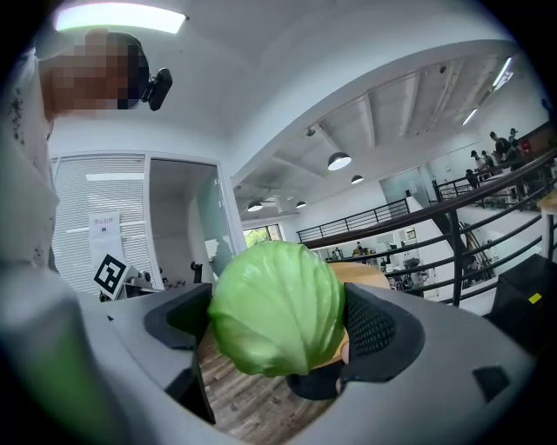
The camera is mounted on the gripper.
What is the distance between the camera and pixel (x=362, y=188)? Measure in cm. 575.1 centimetres
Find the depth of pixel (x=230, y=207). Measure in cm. 175.0 centimetres
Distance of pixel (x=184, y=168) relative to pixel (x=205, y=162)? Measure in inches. 11.7 inches
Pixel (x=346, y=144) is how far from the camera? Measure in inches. 182.3 inches
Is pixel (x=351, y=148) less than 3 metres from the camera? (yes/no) No
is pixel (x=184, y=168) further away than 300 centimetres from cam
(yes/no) No
